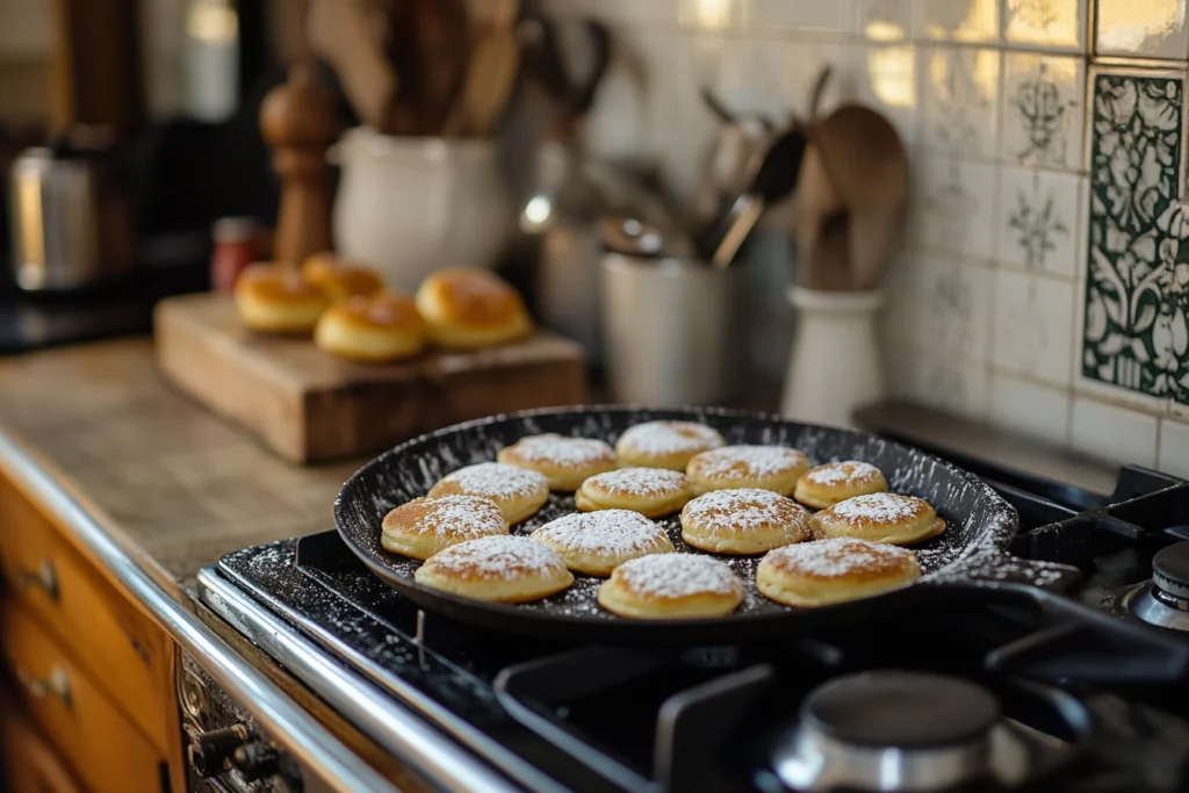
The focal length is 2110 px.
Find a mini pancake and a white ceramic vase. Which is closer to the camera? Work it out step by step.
Mini pancake: at (834, 571), depth ≈ 95.2 cm
White ceramic vase: at (418, 203), depth ≈ 146.5 cm
Comparison: 95.2 < 146.5
Answer: mini pancake
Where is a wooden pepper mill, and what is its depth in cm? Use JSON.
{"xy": [301, 160], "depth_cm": 150.3}
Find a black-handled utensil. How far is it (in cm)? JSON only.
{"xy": [756, 197], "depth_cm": 127.6}
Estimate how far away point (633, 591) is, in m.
0.951
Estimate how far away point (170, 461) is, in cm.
127.8
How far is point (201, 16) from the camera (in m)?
1.882
